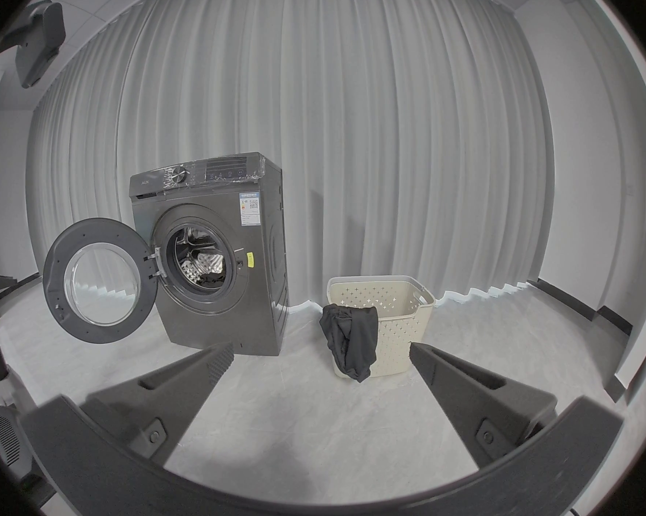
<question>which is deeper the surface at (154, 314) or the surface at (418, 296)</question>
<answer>That would be the surface at (154, 314).</answer>
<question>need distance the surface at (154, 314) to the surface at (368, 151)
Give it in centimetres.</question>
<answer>About 169.4 cm.</answer>
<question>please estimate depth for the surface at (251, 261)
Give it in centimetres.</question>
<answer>64.2 cm.</answer>
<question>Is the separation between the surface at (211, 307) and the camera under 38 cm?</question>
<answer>no</answer>
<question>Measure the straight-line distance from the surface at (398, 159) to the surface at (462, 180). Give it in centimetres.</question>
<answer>43.4 cm</answer>
